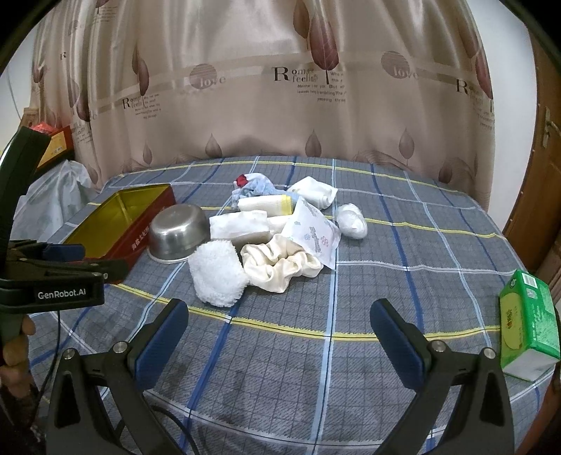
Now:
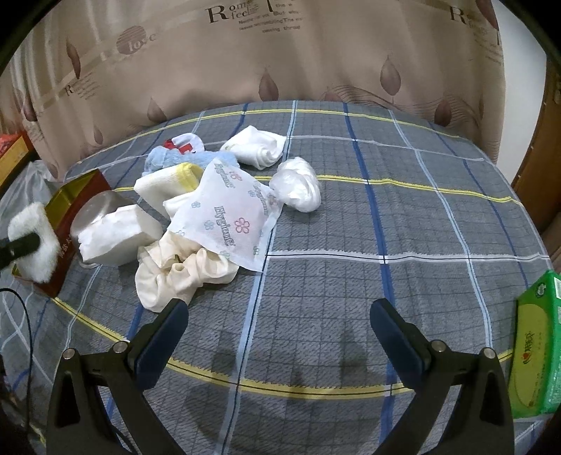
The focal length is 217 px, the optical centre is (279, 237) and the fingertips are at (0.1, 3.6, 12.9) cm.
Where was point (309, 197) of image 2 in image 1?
[363, 227]
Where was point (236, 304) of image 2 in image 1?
[321, 289]
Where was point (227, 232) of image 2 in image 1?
[317, 243]
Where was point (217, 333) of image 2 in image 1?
[311, 306]
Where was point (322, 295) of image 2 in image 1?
[375, 284]
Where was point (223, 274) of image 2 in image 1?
[317, 268]
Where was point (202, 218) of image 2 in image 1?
[302, 232]
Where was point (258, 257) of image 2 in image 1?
[332, 263]
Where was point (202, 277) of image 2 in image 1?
[304, 268]
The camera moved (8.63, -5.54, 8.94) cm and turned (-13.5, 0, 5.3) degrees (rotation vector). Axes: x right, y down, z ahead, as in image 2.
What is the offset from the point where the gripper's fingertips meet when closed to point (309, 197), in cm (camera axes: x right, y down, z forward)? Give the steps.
Match in image 1: (363, 227)
Lens distortion: too large to triangulate
Depth by eye ≈ 18.5 cm
Right of the camera = (x − centre x) × depth / focal length = (309 − 279) × 18.5 / 217 = 2.6 cm
Down from the camera = (y − centre y) × depth / focal length = (197 − 237) × 18.5 / 217 = -3.4 cm
Offset = (right, down, depth) − fingertips = (2.6, -3.4, 18.5) − (0.1, 3.6, 12.9) = (2.5, -7.0, 5.6) cm
Between the fingers? no
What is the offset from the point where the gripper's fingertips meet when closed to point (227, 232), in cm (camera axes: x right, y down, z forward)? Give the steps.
Match in image 1: (317, 243)
Lens distortion: small
With the camera's turn undone = (317, 243) rotated by (13.5, 0, -5.3) degrees = (316, 188)
Shift in x = 316 − 227 = 89 px
Pixels from centre = 316 − 279 = 37 px
Depth = (focal length × move right − pixels from centre × move ahead) / shift = (217 × 8.63 − 37 × 8.94) / 89 = (1872.71 − 330.78) / 89 = 1541.93 / 89 = 17.3 cm
Right of the camera = (x − centre x) × depth / focal length = (227 − 279) × 17.3 / 217 = -4.1 cm
Down from the camera = (y − centre y) × depth / focal length = (232 − 237) × 17.3 / 217 = -0.4 cm
Offset = (right, down, depth) − fingertips = (-4.1, -0.4, 17.3) − (0.1, 3.6, 12.9) = (-4.2, -4.0, 4.4) cm
Between the fingers? no
